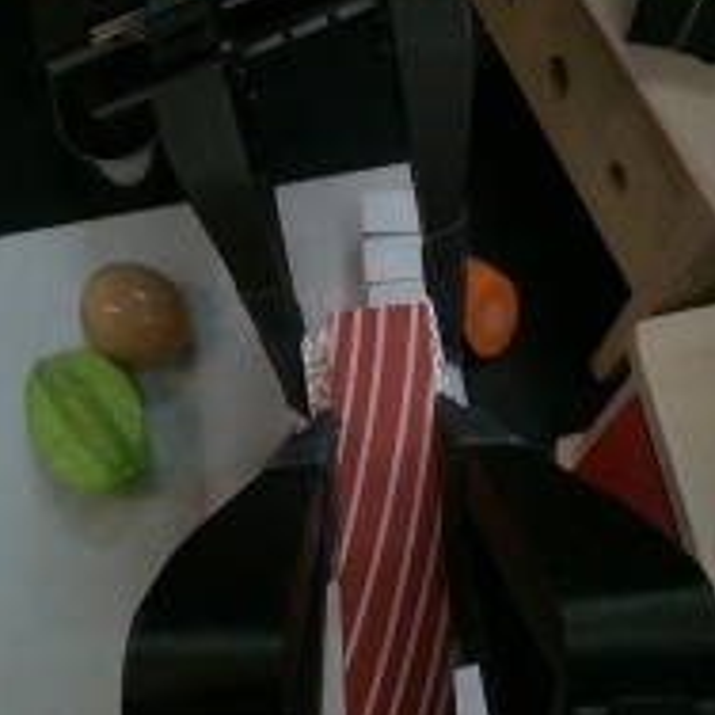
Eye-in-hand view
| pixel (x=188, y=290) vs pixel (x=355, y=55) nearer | Pixel (x=188, y=290). |
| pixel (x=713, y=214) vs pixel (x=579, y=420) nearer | Pixel (x=713, y=214). |
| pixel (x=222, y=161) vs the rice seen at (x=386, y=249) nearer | Pixel (x=222, y=161). |
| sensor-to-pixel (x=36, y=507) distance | 0.308 m. |
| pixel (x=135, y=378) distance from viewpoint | 0.336 m. |
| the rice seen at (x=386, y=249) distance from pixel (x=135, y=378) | 0.151 m. |
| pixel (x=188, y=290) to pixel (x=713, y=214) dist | 0.272 m. |
